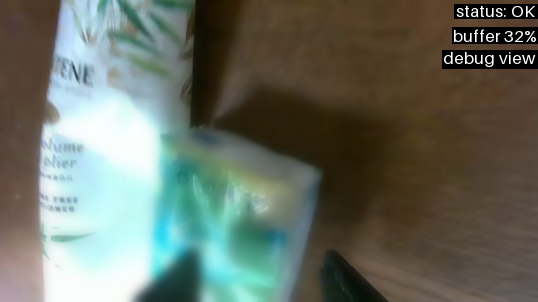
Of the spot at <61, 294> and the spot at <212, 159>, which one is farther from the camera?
spot at <61, 294>
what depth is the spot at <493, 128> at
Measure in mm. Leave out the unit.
84
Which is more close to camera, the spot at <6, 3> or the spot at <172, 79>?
spot at <172, 79>
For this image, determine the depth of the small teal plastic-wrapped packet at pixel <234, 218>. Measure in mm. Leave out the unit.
90
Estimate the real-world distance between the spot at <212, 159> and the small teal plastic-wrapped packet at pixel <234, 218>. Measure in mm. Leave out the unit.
18
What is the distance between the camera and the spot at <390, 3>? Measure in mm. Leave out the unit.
88
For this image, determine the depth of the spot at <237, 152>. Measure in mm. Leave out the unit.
101
